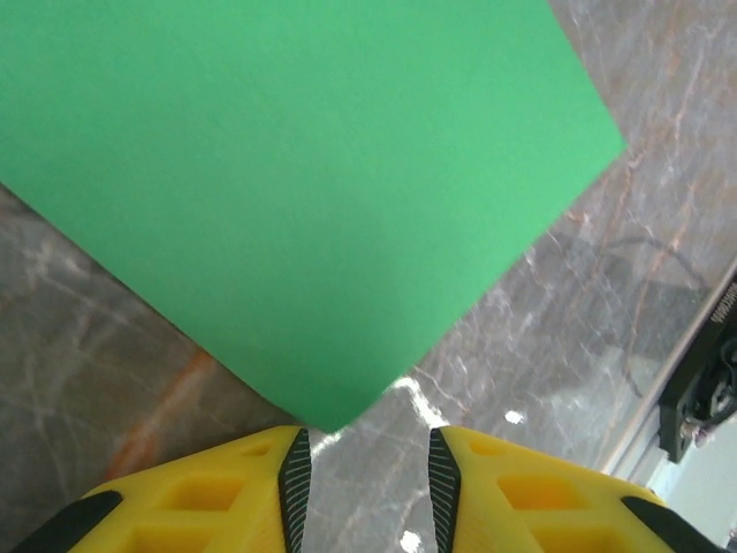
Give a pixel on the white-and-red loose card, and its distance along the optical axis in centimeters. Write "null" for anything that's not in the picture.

null

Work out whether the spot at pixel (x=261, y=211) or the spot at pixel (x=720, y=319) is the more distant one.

spot at pixel (x=720, y=319)

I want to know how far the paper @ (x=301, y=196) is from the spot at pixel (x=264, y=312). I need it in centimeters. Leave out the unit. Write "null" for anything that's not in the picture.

2.3

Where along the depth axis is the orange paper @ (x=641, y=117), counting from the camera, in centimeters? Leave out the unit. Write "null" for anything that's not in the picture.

null

